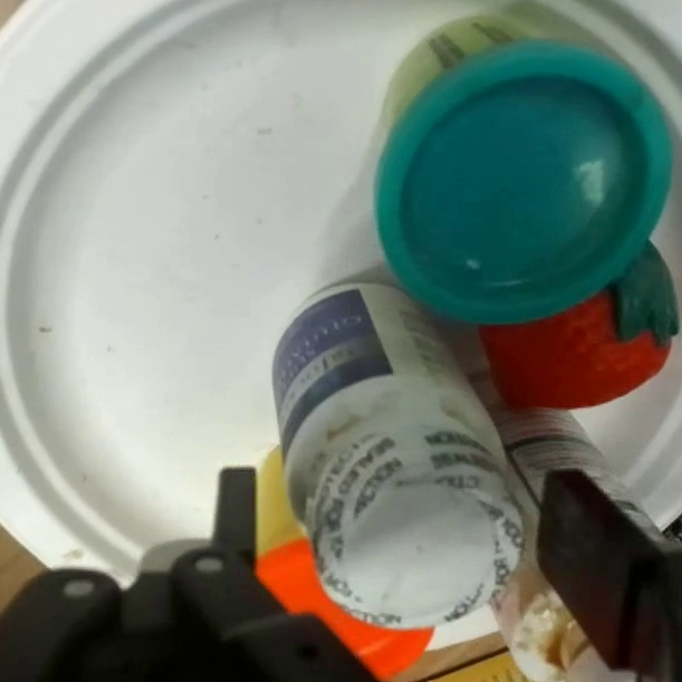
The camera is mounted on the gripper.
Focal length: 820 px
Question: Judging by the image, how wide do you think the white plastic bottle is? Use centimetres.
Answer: 4.3

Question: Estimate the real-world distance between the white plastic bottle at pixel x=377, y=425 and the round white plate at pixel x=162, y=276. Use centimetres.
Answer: 8.3

